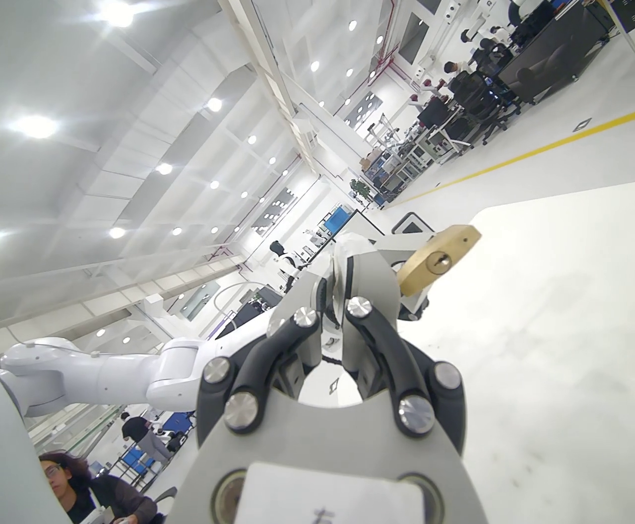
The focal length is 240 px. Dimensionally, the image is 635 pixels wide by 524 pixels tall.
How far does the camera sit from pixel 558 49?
2607 mm

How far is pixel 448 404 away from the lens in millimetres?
65

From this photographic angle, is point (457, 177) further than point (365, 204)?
No

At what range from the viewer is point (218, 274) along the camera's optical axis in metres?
6.575

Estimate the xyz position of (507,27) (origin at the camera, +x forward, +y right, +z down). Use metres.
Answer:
(3.286, 2.944, -3.504)

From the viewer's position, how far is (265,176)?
6407 millimetres

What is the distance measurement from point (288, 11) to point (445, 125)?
368.0 centimetres

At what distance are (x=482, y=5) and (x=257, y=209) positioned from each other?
625.7cm

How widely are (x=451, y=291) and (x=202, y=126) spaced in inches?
178.11

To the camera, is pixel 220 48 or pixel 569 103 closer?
pixel 569 103

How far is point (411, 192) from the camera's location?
5809mm

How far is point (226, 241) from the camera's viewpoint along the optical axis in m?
6.949

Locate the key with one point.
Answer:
(334, 280)

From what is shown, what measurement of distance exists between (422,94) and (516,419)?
25.797ft

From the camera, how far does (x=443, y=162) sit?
18.208 feet

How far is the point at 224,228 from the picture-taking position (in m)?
6.673

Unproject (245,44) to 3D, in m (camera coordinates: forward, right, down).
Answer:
(3.176, -1.033, -2.930)

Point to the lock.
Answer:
(439, 263)

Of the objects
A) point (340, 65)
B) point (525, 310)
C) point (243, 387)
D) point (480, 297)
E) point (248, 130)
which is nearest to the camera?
point (243, 387)
